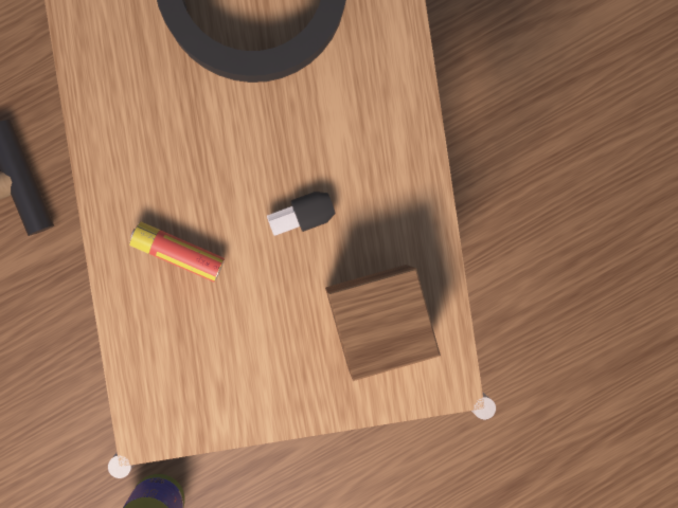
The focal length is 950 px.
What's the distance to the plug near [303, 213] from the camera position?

In this image, the depth of the plug near [303, 213] is roughly 51.5 cm.

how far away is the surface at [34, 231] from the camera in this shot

The z-distance from the camera to the surface at [34, 231] is 91.2 cm.

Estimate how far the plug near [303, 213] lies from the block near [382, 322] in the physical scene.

The Euclidean distance from the block near [382, 322] to the plug near [303, 213] measures 7.7 cm.

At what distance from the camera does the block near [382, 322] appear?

The block near [382, 322] sits 48.5 cm from the camera.

